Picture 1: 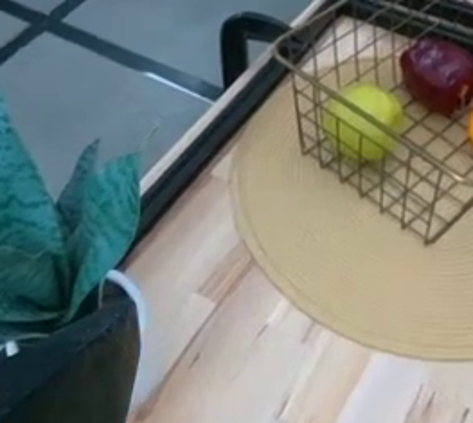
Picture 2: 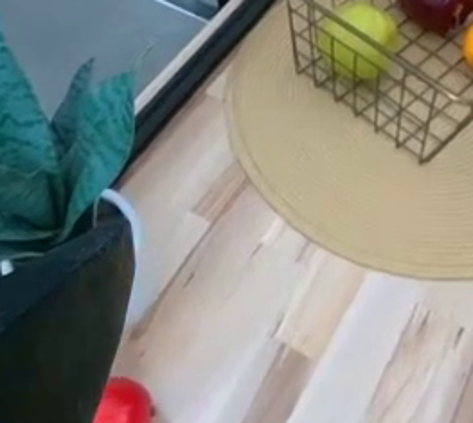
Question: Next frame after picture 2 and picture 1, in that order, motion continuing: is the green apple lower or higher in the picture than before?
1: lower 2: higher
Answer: 1: lower

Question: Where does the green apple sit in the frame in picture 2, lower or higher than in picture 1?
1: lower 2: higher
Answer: 2: higher

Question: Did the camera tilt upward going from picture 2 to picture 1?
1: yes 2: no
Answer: 1: yes

